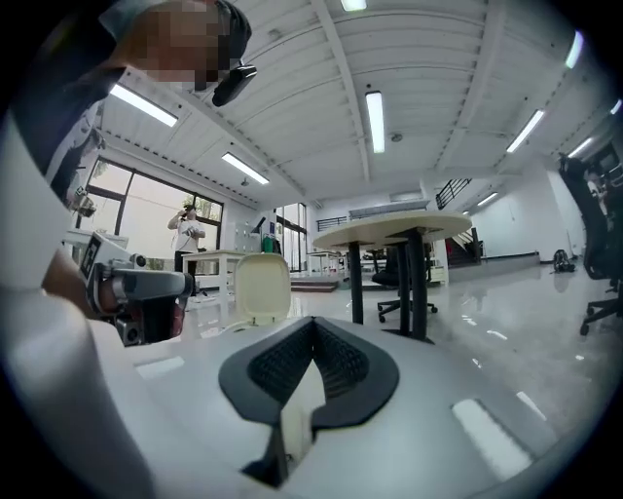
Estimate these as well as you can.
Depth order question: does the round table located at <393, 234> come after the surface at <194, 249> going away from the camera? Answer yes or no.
No
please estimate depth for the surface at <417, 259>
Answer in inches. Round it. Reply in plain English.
Seen from the camera, the surface at <417, 259> lies at a depth of 25 inches.
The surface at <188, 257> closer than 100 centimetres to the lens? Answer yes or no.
No
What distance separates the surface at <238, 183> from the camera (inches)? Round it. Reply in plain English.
The surface at <238, 183> is at a depth of 145 inches.
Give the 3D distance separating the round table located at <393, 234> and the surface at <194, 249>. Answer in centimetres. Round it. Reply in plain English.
The distance separating the round table located at <393, 234> and the surface at <194, 249> is roughly 281 centimetres.
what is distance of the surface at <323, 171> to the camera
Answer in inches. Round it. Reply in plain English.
The surface at <323, 171> is at a depth of 135 inches.
